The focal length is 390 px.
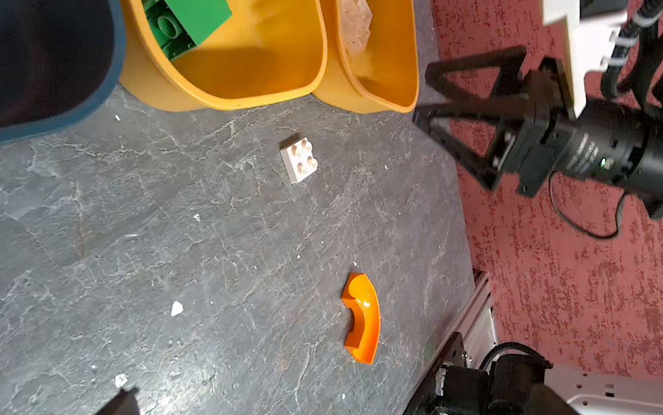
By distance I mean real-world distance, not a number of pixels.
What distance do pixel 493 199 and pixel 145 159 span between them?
0.693 metres

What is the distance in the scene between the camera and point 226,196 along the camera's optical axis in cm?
30.5

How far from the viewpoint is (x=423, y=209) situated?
0.605 meters

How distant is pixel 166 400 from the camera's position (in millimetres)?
257

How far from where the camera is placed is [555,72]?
30.0 centimetres

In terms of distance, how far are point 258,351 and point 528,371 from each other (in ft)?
1.170

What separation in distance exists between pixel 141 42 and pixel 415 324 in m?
0.477

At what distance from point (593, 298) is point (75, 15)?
2.803 feet

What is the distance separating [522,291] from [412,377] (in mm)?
390

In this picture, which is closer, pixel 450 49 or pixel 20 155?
pixel 20 155

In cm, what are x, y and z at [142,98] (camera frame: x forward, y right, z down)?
(23.9, -11.6, -6.4)

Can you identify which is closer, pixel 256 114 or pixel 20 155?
pixel 20 155

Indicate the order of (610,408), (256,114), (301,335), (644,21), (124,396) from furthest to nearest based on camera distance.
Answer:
(610,408) > (301,335) > (256,114) > (644,21) > (124,396)

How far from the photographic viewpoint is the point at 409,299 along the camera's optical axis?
0.546 m

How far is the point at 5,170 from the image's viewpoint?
196 millimetres

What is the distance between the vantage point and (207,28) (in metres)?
0.228

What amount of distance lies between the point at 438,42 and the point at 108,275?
72.2cm

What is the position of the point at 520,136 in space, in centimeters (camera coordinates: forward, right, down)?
(25.8, 12.5, -4.5)

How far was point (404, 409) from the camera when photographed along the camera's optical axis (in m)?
0.508

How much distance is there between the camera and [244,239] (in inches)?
12.45

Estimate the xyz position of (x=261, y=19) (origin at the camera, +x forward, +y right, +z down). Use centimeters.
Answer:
(33.1, -6.1, -15.3)

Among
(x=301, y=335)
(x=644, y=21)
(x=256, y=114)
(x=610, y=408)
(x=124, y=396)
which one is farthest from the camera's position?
(x=610, y=408)

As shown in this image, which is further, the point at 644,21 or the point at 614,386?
the point at 614,386
